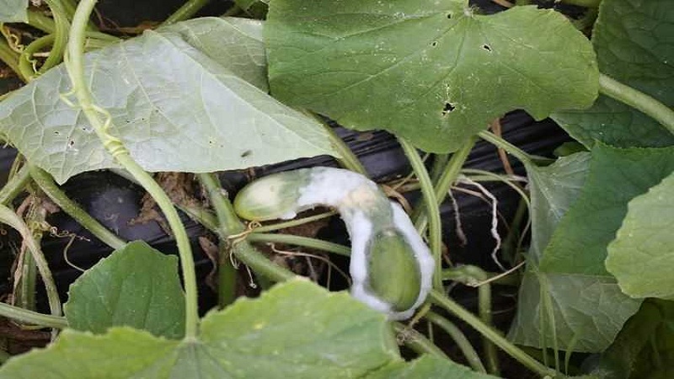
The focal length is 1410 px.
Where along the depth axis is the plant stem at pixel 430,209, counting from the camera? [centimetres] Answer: 92.4cm.
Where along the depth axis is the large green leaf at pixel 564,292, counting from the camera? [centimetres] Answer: 94.0cm.
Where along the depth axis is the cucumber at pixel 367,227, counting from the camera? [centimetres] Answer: 90.5cm.
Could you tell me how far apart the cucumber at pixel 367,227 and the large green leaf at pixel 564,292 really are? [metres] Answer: 0.143m.
